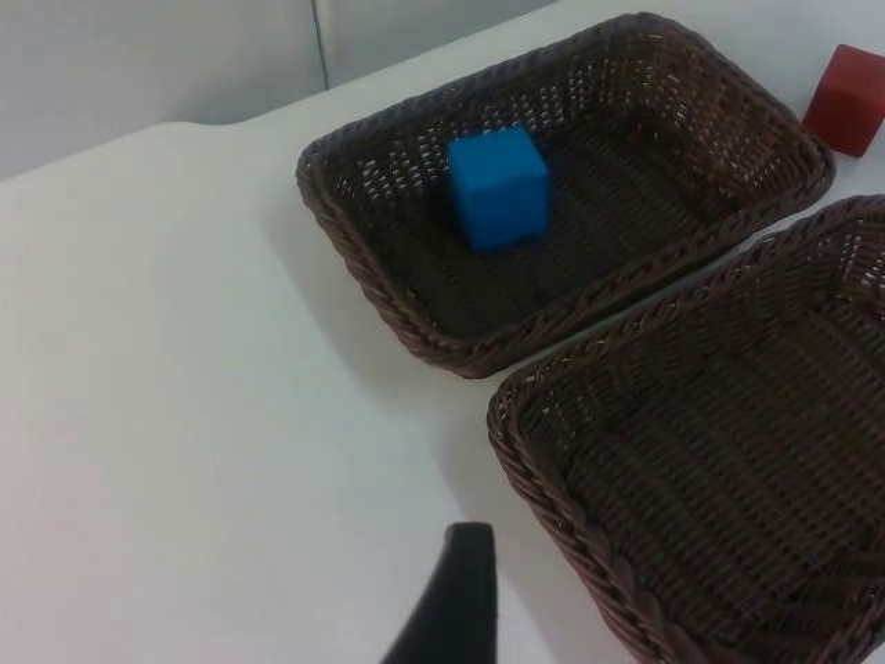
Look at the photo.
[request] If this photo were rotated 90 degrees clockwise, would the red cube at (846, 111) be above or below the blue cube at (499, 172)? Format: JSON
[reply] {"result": "below"}
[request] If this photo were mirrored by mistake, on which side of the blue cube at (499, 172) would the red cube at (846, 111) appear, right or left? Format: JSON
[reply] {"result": "left"}
